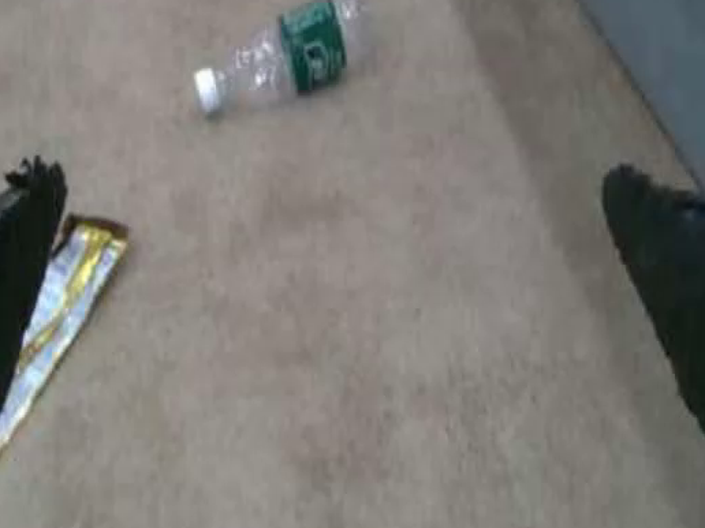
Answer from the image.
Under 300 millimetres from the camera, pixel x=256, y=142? No.
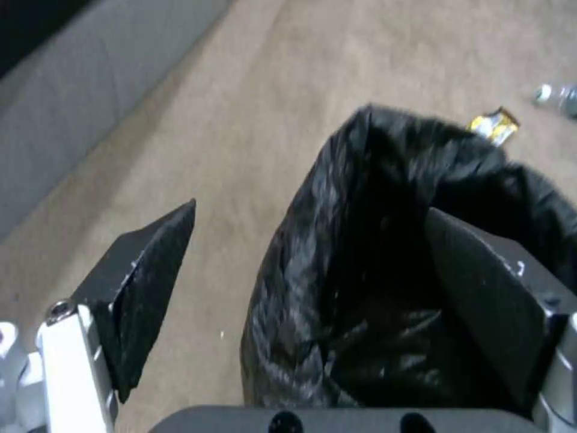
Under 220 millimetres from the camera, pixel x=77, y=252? No.
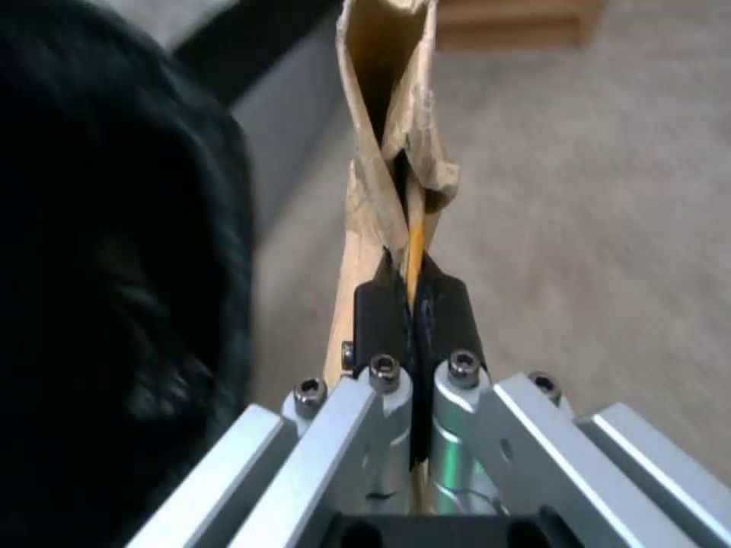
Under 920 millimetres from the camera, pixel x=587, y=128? Yes.
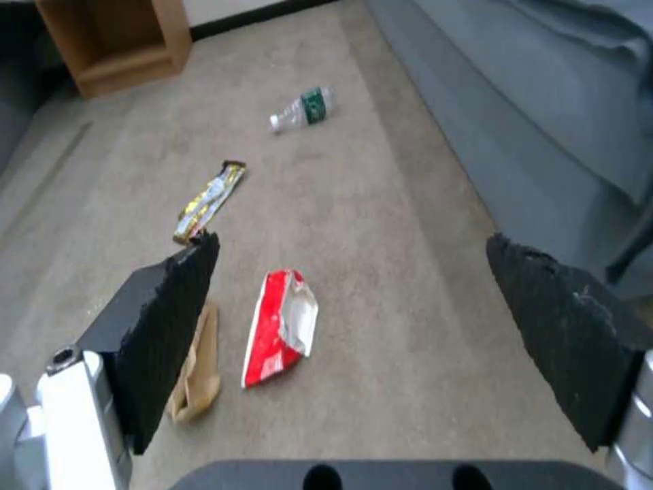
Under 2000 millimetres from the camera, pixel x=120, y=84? Yes.
